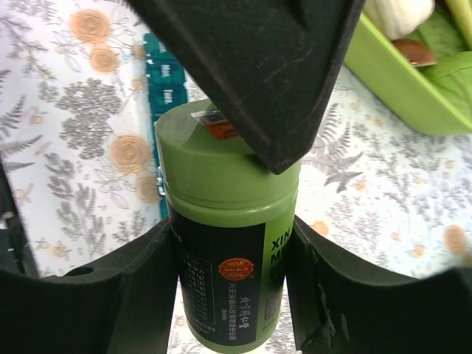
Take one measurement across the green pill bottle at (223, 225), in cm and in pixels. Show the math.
Real span ≈ 4.3 cm
Edge pixels: (173, 234), (293, 214)
Apparent span = √((293 - 173)² + (234 - 214)²) = 122 px
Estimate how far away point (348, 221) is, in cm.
35.1
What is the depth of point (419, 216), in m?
0.382
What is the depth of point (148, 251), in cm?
9.2
